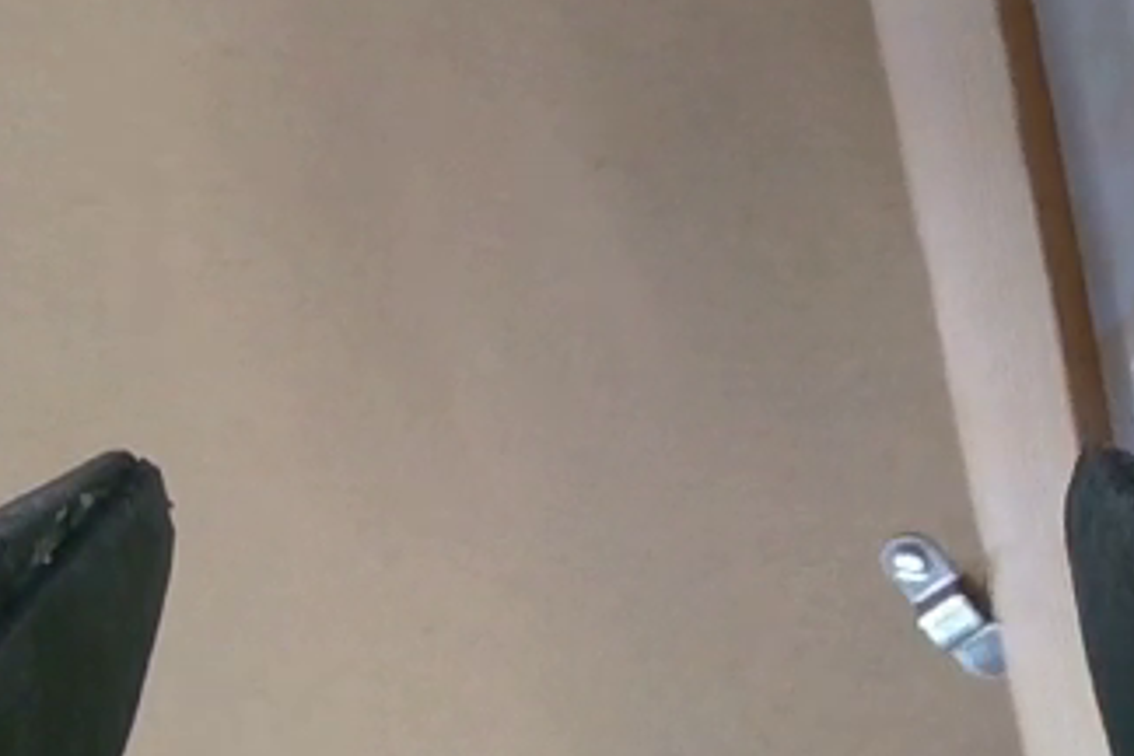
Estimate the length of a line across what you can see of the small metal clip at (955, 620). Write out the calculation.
True size ≈ 2.5 cm
Edges: (892, 539), (1000, 677)
Size in the image = √((1000 - 892)² + (677 - 539)²) = 175 px
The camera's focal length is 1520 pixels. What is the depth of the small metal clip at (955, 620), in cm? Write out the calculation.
Distance = focal length · true size / size in the image = 1520 · 2.5 / 175 = 21.7 cm
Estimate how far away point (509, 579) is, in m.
0.254
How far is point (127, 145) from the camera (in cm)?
26.3
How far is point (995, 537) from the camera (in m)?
0.215
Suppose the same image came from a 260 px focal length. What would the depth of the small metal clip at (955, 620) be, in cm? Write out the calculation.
Distance = focal length · true size / size in the image = 260 · 2.5 / 175 = 3.7 cm
